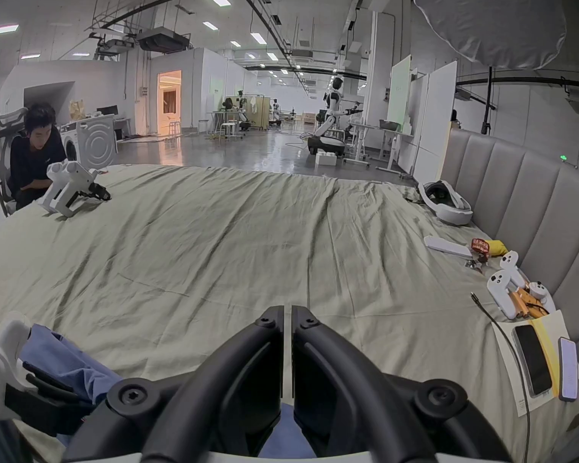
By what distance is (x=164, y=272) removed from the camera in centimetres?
35.4

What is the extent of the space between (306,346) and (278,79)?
7.424m

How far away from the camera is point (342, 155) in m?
3.781

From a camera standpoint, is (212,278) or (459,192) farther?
(459,192)

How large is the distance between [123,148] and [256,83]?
177.76 inches

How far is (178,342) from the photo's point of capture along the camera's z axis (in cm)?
24.7

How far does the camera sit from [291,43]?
17.595ft

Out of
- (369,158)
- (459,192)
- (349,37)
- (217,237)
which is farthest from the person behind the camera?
(349,37)

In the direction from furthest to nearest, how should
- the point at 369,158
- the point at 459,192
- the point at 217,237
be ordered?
the point at 369,158, the point at 459,192, the point at 217,237

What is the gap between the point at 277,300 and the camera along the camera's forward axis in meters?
0.338

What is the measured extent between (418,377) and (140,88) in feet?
27.519

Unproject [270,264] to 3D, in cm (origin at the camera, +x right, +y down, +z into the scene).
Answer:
(-3.6, 6.4, 41.4)

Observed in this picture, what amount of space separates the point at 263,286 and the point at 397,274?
0.271 meters

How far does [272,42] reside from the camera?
5.219m

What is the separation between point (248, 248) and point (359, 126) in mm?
4303

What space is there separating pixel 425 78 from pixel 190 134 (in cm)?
630.1

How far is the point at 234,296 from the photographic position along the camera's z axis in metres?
0.334

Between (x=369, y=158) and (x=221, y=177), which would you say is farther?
(x=369, y=158)

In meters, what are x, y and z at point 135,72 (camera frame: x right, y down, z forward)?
(-4.893, -4.967, 4.407)

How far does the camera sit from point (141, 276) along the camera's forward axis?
1.100 ft

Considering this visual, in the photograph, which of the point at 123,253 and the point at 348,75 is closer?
the point at 123,253

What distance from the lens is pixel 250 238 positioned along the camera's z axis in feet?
1.590

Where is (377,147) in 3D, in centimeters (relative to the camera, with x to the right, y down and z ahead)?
(214.6, -203.6, 473.7)
